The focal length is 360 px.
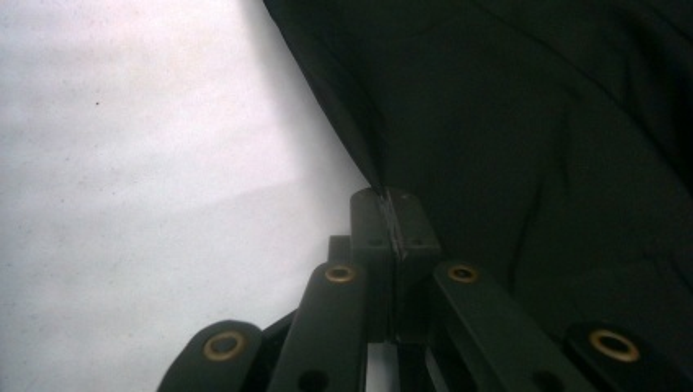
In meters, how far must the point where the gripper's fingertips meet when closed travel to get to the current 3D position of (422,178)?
0.020

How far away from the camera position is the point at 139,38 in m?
0.129

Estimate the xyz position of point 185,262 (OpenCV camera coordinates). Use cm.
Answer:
(-5.1, 2.1, 11.2)

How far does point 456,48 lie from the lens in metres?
0.146

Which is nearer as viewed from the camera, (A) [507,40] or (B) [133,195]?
(B) [133,195]

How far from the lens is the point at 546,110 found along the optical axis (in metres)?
0.146

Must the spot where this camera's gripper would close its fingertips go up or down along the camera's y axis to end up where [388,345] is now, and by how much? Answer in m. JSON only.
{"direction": "down", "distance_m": 0.033}

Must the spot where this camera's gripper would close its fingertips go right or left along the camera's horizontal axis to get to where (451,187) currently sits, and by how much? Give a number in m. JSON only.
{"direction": "right", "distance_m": 0.026}

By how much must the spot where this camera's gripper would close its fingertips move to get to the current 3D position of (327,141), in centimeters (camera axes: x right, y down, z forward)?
(-1.6, -2.7, 1.3)

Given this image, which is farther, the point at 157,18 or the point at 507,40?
the point at 507,40

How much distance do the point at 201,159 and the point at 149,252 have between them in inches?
1.36

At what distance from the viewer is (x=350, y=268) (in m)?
0.073

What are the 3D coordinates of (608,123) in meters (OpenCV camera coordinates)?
(0.113, -0.031, 0.151)

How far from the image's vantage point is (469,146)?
128 millimetres

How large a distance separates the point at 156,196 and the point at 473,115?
0.116 m

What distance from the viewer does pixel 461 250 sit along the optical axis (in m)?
0.111

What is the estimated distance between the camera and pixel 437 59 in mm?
140

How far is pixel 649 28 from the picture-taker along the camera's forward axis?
0.169m

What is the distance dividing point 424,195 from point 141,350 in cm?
9.7

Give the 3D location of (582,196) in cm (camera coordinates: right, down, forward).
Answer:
(8.9, 0.0, 13.3)

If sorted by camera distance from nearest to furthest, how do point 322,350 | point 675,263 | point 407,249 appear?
1. point 322,350
2. point 407,249
3. point 675,263

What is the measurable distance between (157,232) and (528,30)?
17.6 cm

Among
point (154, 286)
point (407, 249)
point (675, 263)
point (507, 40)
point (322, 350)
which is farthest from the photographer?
point (507, 40)

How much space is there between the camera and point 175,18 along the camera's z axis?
0.134 metres

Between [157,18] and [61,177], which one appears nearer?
[61,177]

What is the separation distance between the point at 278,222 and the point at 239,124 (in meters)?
0.039
